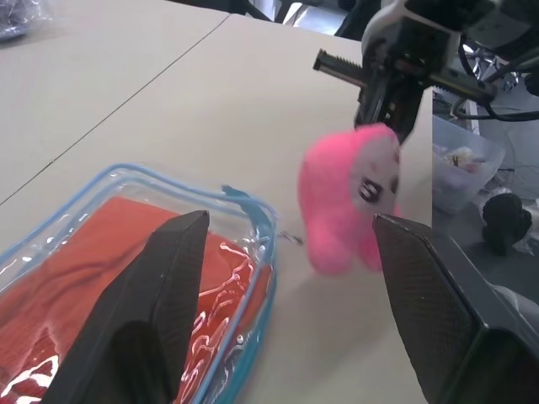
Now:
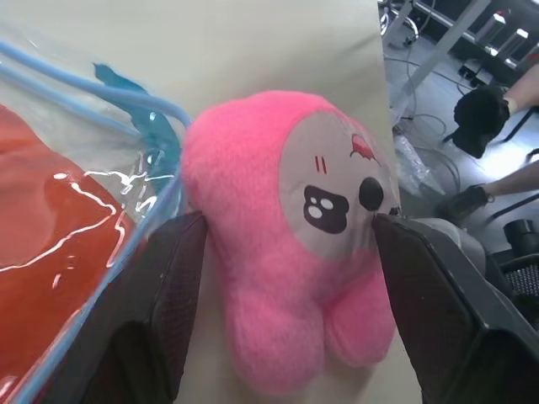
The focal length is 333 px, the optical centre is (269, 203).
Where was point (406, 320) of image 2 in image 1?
on the gripper
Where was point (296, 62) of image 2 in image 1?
hidden
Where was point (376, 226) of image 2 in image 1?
on the gripper
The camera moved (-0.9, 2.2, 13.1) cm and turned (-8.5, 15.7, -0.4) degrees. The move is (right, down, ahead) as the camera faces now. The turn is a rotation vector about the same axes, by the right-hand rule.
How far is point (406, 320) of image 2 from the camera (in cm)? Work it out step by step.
Same point in image 1: it moves with the camera, so can't triangulate
Depth by eye ≈ 7.8 cm
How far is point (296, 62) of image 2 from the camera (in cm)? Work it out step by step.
Same point in image 1: hidden, so can't triangulate
Depth by eye ≈ 22.5 cm
